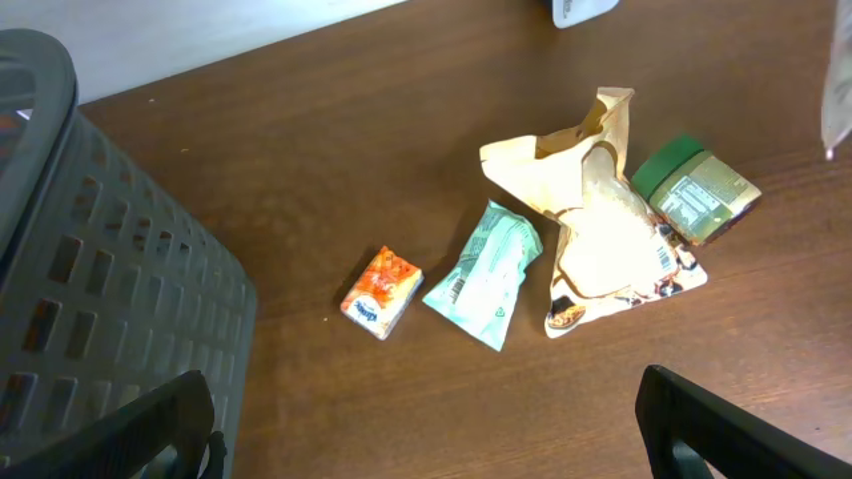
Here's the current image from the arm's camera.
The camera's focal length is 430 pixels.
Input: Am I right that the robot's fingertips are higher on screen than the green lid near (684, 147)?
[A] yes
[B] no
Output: B
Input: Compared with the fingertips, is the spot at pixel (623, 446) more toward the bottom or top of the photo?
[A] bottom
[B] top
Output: A
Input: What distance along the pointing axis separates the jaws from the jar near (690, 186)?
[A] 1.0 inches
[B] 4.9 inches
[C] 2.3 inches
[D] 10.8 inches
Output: D
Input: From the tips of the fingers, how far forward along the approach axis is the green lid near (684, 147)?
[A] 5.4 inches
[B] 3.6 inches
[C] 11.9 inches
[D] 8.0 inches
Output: C
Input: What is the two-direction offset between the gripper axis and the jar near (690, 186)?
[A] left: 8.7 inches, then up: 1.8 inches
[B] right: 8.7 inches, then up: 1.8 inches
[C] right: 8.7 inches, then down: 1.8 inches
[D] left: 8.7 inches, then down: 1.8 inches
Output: C
